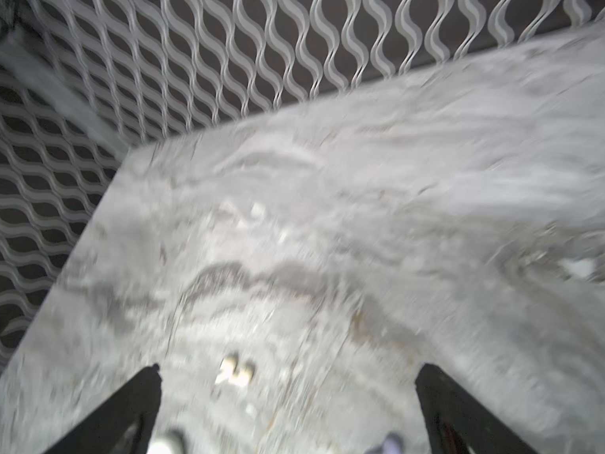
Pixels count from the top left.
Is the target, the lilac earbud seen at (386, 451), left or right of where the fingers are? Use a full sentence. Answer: Aligning the TCP with the lilac earbud seen at (386, 451) requires a shift to the right.
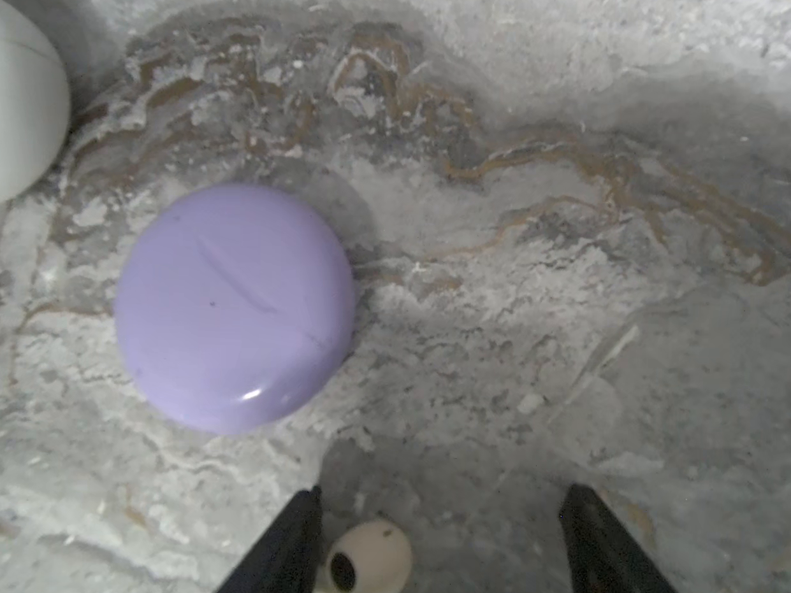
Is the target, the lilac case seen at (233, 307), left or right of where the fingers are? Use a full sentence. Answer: Aligning the TCP with the lilac case requires a shift to the left.
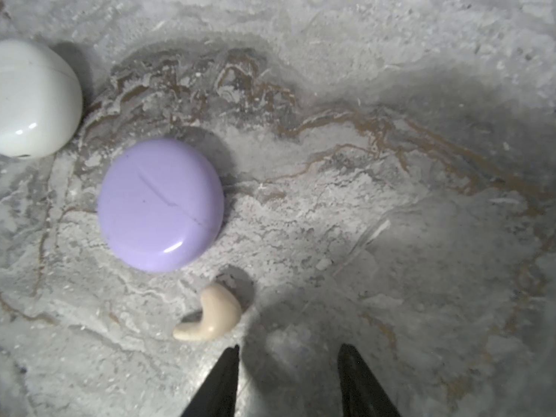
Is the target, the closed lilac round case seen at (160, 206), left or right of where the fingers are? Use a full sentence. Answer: Aligning the TCP with the closed lilac round case seen at (160, 206) requires a shift to the left.
